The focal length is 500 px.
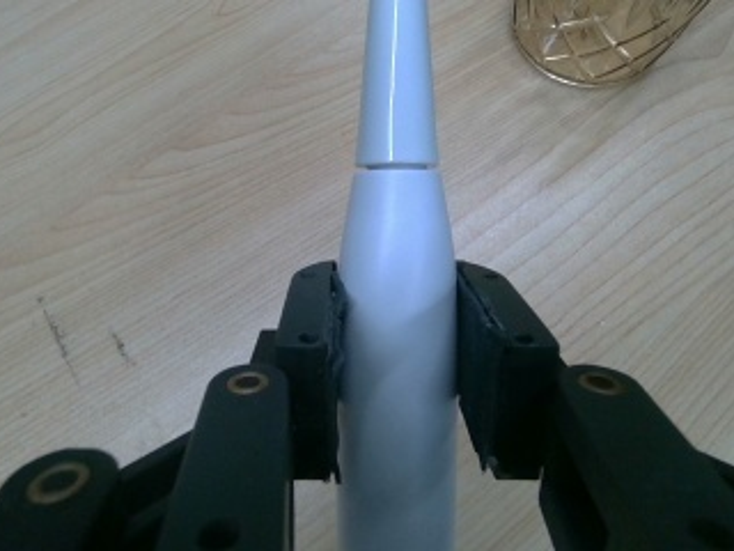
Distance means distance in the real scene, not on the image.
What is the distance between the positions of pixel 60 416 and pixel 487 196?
0.194 meters

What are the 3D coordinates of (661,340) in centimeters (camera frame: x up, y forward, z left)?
(-2.5, 19.5, -11.3)

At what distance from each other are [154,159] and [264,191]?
5.3 cm

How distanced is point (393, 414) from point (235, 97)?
0.604 ft

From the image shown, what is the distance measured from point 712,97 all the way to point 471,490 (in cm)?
19.7

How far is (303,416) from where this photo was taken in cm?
7.7

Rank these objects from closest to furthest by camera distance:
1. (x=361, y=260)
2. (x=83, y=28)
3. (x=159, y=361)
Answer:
(x=361, y=260)
(x=159, y=361)
(x=83, y=28)

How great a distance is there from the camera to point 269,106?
0.225m

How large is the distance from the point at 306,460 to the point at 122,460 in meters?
0.141

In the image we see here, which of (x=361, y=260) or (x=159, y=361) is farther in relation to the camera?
(x=159, y=361)

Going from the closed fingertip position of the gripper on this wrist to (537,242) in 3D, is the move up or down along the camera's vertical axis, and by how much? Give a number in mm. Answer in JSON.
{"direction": "up", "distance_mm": 21}

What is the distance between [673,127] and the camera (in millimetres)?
220

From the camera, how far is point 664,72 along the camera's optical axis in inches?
8.94

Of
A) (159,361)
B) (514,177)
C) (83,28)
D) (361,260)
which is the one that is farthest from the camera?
(83,28)

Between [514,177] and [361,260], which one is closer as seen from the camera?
[361,260]

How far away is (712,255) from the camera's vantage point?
20.4cm

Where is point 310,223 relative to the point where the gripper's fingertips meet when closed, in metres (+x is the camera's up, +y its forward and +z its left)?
(0.029, 0.096, 0.028)

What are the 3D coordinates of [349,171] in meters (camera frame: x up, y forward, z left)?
(0.045, 0.216, 0.008)

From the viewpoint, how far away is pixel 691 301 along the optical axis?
0.199 metres

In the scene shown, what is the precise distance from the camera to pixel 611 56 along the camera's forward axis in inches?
8.11

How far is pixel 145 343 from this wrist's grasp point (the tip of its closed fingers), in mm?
126

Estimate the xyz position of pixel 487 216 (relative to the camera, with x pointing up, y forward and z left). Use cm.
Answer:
(2.4, 21.0, -5.0)

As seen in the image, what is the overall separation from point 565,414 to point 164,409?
16.3 centimetres

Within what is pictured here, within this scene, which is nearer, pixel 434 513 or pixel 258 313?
pixel 434 513

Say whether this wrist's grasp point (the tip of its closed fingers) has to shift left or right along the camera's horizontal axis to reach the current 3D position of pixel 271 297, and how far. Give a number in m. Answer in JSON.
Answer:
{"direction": "left", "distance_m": 0.043}

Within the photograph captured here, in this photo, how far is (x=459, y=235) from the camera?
0.208 m

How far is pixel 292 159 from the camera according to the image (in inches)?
8.58
